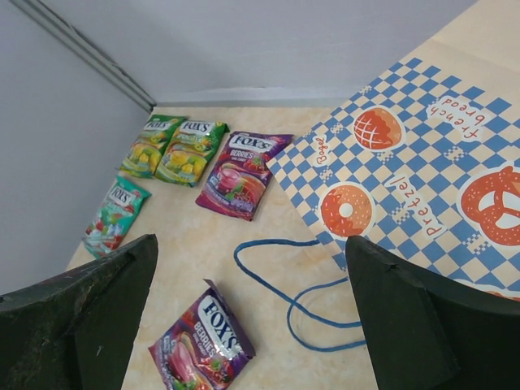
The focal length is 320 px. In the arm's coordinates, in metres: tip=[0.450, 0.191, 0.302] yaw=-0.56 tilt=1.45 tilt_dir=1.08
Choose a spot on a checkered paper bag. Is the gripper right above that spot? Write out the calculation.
Checkered paper bag: pixel (410, 166)
Where the gripper would land: (330, 298)
Gap right in the picture ≈ 0.079 m
Gap up in the picture ≈ 0.093 m
Picture right, in the arm's axes = (cos(yaw), sin(yaw)) = (cos(-0.56), sin(-0.56)) = (0.847, -0.531)
Picture up, in the arm's axes = (-sin(yaw), cos(yaw)) = (0.531, 0.847)
Move = gap right × picture right + gap up × picture up = 0.079 × (0.847, -0.531) + 0.093 × (0.531, 0.847) = (0.116, 0.037) m
Goal = tip + move = (0.450, 0.191) + (0.116, 0.037) = (0.566, 0.228) m
Distance to move = √(0.116² + 0.037²) = 0.122 m
Lined up (within 0.02 m)? 0.122 ≥ 0.02, so no
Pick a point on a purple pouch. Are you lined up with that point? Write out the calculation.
Purple pouch: pixel (203, 353)
Where the gripper would land: (330, 298)
Gap right in the picture ≈ -0.221 m
Gap up in the picture ≈ -0.013 m
Picture right, in the arm's axes = (cos(yaw), sin(yaw)) = (cos(-0.56), sin(-0.56)) = (0.847, -0.531)
Picture up, in the arm's axes = (-sin(yaw), cos(yaw)) = (0.531, 0.847)
Move = gap right × picture right + gap up × picture up = -0.221 × (0.847, -0.531) + (-0.013) × (0.531, 0.847) = (-0.194, 0.106) m
Goal = tip + move = (0.450, 0.191) + (-0.194, 0.106) = (0.256, 0.297) m
Distance to move = √((-0.194)² + 0.106²) = 0.221 m
Lined up (within 0.02 m)? 0.221 ≥ 0.02, so no
